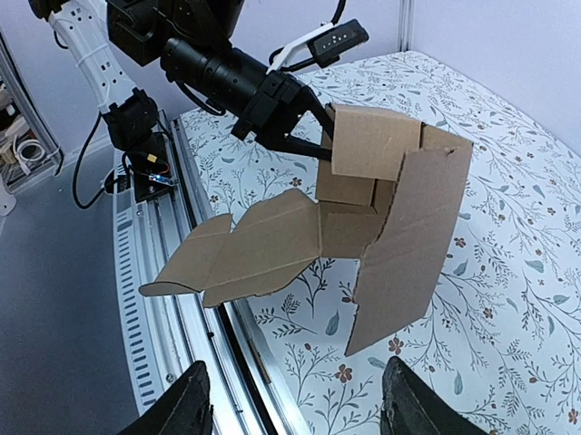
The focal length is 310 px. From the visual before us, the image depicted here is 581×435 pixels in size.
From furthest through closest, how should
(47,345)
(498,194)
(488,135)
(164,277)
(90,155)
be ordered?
1. (90,155)
2. (488,135)
3. (498,194)
4. (47,345)
5. (164,277)

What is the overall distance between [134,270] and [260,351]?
216 mm

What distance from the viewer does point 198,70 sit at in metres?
0.248

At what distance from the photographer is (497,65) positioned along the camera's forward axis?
57.2 cm

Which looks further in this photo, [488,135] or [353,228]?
[488,135]

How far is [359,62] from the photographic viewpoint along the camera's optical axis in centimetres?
74.9

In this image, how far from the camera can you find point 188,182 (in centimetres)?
50.3

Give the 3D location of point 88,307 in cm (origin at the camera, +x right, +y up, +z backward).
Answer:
(-28.7, -13.0, -36.0)

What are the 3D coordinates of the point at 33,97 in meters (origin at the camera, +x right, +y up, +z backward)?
(-0.586, 0.268, -0.495)

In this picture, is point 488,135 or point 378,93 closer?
point 488,135

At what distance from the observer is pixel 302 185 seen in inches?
18.48

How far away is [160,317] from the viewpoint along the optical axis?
34.7 cm

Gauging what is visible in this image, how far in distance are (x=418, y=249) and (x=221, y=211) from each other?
0.357 meters

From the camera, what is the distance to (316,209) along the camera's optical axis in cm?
29.9

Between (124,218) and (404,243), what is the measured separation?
467 millimetres

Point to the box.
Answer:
(381, 181)

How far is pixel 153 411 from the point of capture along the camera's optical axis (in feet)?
0.200

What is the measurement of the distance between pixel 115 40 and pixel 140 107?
0.204 metres
